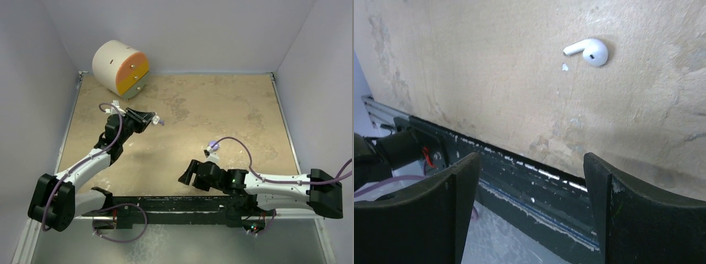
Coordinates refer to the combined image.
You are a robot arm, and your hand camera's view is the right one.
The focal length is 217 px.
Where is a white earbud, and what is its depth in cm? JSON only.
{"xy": [590, 50], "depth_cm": 13.7}
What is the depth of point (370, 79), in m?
0.507
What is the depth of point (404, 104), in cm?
42.2
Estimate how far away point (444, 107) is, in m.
0.316
